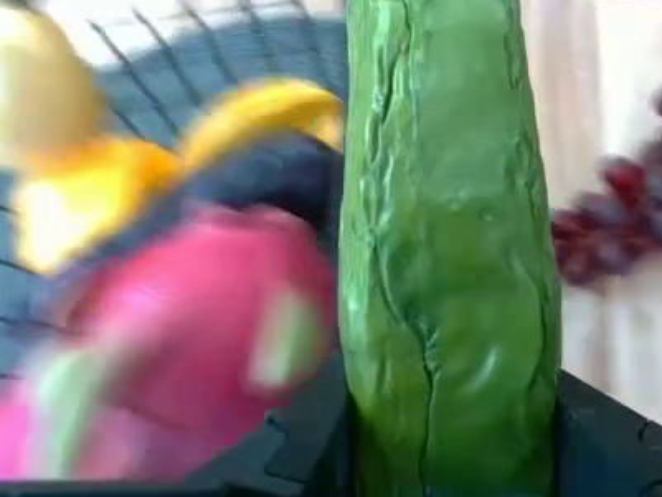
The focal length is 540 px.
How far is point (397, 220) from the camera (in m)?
0.08
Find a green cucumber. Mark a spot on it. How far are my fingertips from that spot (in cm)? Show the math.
Where the fingertips would meet: pixel (449, 379), depth: about 11.0 cm
Green cucumber: pixel (446, 265), depth: about 7.6 cm
Forward = object depth - fingertip depth = 7.6 - 11.0 = -3.4 cm
Right of the fingertips: about -0.3 cm
Down from the fingertips: about -2.2 cm
Straight-line distance = sqrt(forward^2 + right^2 + down^2) = sqrt((-3.4)^2 + (-0.3)^2 + (-2.2)^2) = 4.1 cm
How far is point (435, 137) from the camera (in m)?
0.08
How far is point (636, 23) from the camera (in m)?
0.32
